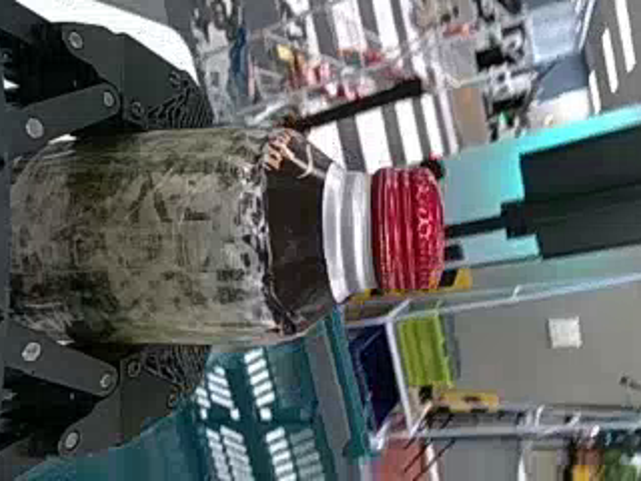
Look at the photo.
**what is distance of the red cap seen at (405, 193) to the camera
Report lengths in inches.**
roughly 5.1 in

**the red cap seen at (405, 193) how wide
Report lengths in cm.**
roughly 2.2 cm

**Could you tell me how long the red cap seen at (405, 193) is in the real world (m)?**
roughly 0.037 m

